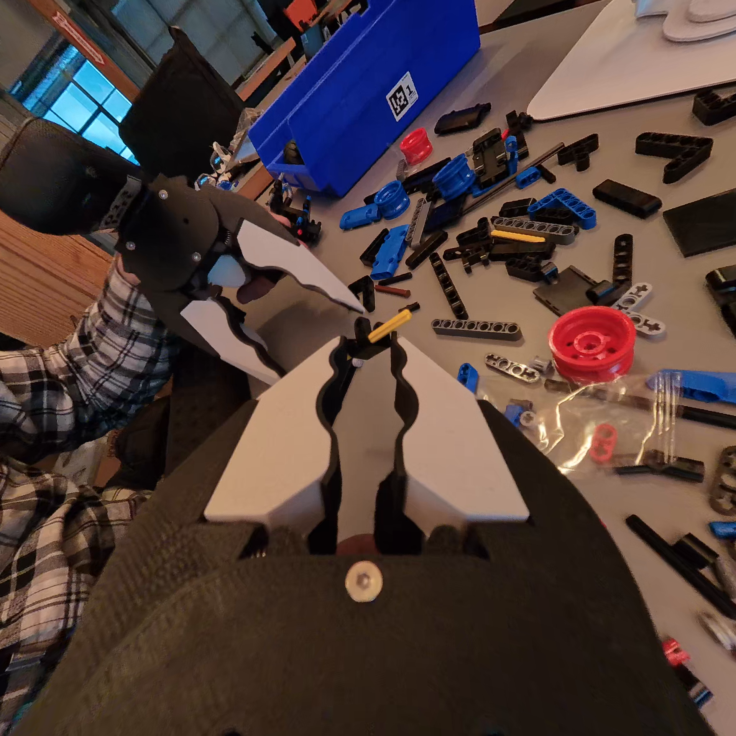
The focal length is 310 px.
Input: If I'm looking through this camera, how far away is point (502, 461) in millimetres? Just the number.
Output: 75
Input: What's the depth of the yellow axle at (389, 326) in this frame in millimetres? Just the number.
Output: 132
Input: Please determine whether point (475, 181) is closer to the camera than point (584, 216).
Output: no
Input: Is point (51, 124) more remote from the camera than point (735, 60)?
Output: no
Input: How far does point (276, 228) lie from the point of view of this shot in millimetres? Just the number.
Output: 213
